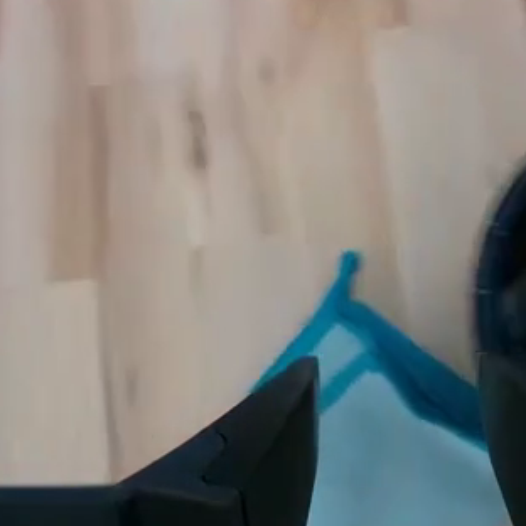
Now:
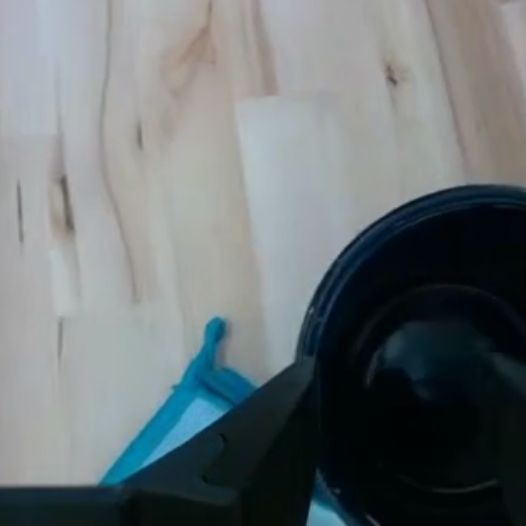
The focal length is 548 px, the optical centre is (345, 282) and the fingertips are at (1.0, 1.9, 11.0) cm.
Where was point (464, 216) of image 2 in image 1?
out of view
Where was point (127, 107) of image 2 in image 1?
[256, 42]
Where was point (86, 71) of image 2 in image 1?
[217, 8]
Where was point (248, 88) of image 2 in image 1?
[380, 19]
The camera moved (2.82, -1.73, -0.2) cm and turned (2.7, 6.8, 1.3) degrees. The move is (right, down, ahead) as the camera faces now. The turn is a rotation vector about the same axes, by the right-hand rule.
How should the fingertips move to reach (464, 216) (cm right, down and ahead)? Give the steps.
In image 1: out of view, so can't triangulate
Estimated depth: about 14.2 cm
Right of the camera = (x - centre x) * depth / focal length = (464 - 345) * 14.2 / 548 = 3.1 cm
Down from the camera = (y - centre y) * depth / focal length = (216 - 282) * 14.2 / 548 = -1.7 cm
From the fingertips = (right, down, depth) - fingertips = (3.1, -1.7, 14.2) - (1.0, 1.9, 11.0) = (2.1, -3.6, 3.2) cm
Is that point where the fingertips would close? no
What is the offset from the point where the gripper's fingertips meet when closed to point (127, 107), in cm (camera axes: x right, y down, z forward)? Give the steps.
In image 1: (256, 42)
Lens distortion: small
Without the rotation = (256, 42) rotated by (-2.7, -6.8, -1.3) degrees = (185, 69)
Disparity in x = 185 - 127 = 58 px
Pixels from centre = 185 - 345 = -160 px
Depth = (focal length * move right - pixels from centre * move ahead) / disparity = (548 * 2.82 - (-160) * (-0.2)) / 58 = (1545.36 - 32) / 58 = 1513.36 / 58 = 26.1 cm
Right of the camera: about -10.5 cm
Down from the camera: about -8.5 cm
From the fingertips = (right, down, depth) - fingertips = (-10.5, -8.5, 26.1) - (1.0, 1.9, 11.0) = (-11.5, -10.4, 15.1) cm
Is that point where the fingertips would close? no
